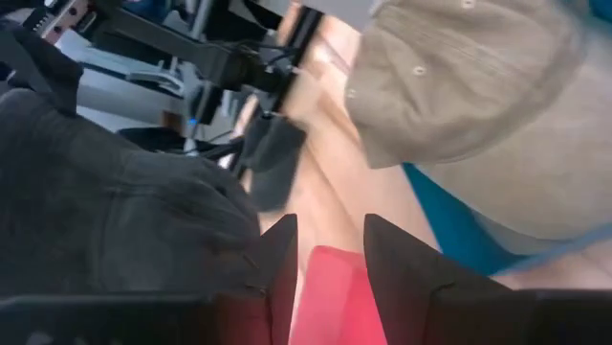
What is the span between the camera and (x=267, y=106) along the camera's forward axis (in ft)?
2.197

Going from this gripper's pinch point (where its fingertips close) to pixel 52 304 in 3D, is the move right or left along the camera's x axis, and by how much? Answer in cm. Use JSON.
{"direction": "left", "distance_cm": 3.9}

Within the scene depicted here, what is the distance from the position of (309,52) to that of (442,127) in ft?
1.459

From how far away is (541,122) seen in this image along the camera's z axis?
0.192 meters

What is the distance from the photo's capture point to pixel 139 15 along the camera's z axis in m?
0.540

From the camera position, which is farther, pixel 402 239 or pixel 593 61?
pixel 593 61

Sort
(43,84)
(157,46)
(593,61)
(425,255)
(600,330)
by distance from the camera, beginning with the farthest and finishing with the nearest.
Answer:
(157,46), (43,84), (593,61), (425,255), (600,330)

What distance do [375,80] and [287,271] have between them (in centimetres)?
21.4

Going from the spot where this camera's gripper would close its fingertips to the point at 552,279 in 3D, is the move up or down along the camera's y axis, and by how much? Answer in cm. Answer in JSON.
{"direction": "down", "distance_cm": 6.0}

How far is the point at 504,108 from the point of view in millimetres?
200

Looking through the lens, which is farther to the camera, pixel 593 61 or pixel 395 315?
pixel 593 61

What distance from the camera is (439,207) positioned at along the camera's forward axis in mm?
256

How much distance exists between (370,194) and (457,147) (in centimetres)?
18.6

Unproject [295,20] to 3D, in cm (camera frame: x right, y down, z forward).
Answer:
(-1.8, -32.4, 64.9)

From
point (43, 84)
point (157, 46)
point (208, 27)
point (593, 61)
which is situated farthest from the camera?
point (208, 27)

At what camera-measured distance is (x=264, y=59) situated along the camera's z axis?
64.8 centimetres

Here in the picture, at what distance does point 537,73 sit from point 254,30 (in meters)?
0.895

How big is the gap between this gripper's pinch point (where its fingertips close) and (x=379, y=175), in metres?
0.303

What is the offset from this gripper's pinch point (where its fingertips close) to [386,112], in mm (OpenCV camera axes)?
(55, -68, 135)

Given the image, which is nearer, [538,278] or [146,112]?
[538,278]

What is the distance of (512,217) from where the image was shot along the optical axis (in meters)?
0.212

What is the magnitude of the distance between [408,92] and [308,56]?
0.415 m

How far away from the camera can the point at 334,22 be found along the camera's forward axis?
0.550 metres

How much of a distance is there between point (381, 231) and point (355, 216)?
1.110ft

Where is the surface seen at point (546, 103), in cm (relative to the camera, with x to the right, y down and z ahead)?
(15.2, -4.4, 19.1)

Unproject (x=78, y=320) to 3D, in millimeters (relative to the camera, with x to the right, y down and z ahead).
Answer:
(-26, 17, 35)

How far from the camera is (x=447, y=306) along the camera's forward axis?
0.057 m
